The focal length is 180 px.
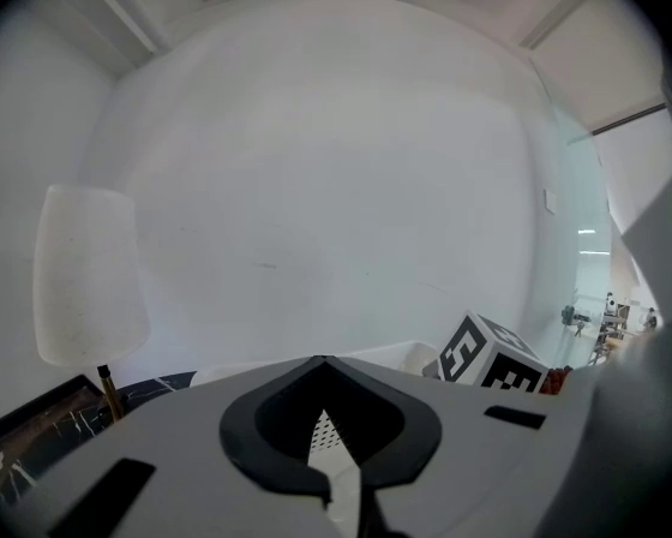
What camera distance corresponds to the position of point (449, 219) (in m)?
0.465

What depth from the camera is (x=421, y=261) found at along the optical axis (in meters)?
0.468

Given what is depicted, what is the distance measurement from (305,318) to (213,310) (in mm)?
269

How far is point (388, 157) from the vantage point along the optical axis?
17.37 inches

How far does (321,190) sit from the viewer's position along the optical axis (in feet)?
1.437

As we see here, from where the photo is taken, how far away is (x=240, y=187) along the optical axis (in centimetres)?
42.4

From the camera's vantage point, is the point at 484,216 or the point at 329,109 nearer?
the point at 329,109

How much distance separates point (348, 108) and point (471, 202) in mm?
453

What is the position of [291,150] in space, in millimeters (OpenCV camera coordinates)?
(-116, -318, 424)

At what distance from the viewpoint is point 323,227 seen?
1.462 feet

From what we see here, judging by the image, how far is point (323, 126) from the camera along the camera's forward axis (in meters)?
0.424

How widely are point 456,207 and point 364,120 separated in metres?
0.361

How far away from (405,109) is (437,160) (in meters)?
0.187

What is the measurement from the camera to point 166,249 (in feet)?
1.380

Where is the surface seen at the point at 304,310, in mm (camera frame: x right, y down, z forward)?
(-82, 108, 459)

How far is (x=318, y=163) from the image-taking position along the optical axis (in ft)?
1.417

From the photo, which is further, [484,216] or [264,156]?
[484,216]

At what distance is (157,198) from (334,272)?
0.612 m

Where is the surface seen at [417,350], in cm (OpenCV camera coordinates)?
(15.1, 15.0, 30.9)

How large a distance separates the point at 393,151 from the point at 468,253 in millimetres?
363
